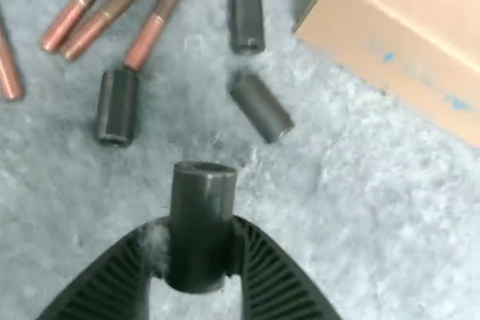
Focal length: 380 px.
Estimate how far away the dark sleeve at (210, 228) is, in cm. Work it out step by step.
Actual size ≈ 1.9 cm
Edge pixels: (170, 225), (233, 230)
Size in the image = √((233 − 170)² + (230 − 225)²) = 63 px
Distance from the camera = focal length × actual size / size in the image = 380 × 1.9 / 63 = 11.5 cm
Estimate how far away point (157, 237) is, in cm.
11.0
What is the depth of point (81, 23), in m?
0.20
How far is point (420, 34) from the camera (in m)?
0.17
